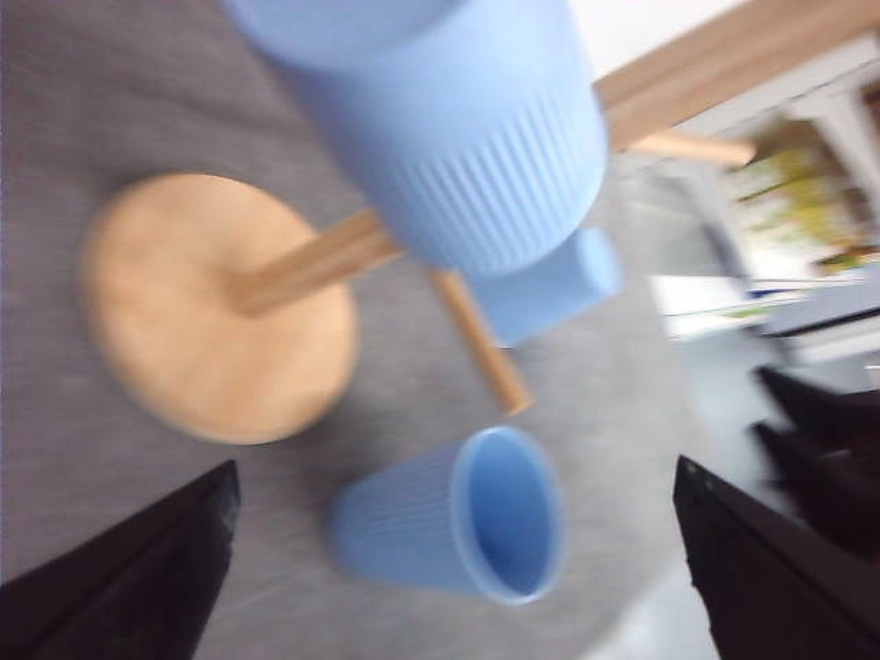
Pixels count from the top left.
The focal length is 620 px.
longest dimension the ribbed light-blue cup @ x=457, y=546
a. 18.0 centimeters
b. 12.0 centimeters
b.
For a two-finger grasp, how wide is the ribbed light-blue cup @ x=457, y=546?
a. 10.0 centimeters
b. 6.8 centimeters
b.
